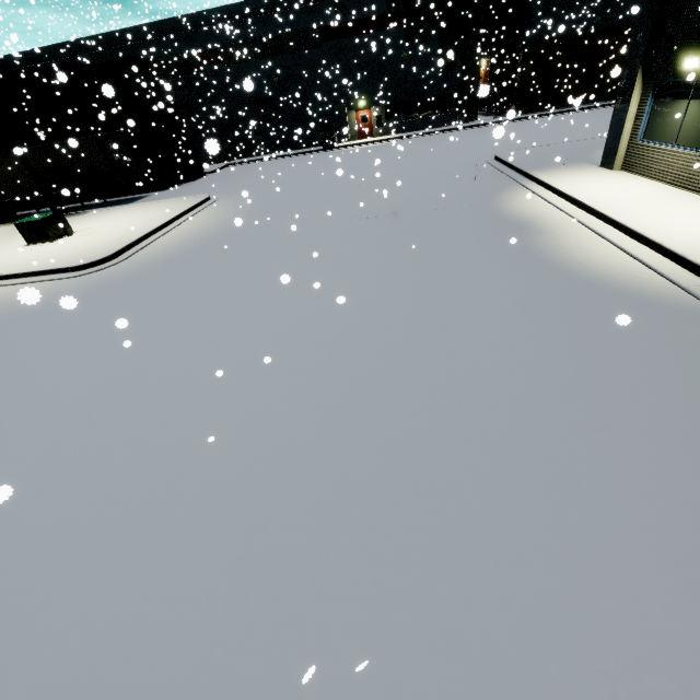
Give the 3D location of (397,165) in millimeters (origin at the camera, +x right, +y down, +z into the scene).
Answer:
(2793, -10819, 20547)

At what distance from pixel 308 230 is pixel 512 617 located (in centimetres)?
1183

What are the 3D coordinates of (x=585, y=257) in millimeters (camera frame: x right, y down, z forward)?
(5140, -2016, 7633)

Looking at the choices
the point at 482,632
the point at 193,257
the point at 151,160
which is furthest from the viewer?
the point at 151,160

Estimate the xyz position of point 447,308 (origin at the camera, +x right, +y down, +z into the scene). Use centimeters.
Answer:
(188, -79, 671)

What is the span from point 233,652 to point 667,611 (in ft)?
11.2

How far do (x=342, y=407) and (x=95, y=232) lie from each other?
677 inches

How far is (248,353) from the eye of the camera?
6.44 meters

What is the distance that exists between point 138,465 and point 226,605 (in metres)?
2.38

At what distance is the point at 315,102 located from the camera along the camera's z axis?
105ft

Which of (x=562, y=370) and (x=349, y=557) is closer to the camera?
(x=349, y=557)

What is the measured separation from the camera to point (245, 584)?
10.7 ft

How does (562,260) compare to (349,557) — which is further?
(562,260)

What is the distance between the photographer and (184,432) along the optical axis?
501cm

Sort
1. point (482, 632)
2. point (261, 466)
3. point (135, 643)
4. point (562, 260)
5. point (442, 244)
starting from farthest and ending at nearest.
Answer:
point (442, 244) → point (562, 260) → point (261, 466) → point (135, 643) → point (482, 632)

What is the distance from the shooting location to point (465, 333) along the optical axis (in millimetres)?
6008

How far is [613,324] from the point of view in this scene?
5.61 m

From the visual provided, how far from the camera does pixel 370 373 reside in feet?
17.9

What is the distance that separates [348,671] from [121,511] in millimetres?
3070

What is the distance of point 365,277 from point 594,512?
639cm

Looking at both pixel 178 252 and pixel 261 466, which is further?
pixel 178 252

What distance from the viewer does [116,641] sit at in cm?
303

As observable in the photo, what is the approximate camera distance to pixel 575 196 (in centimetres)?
1025
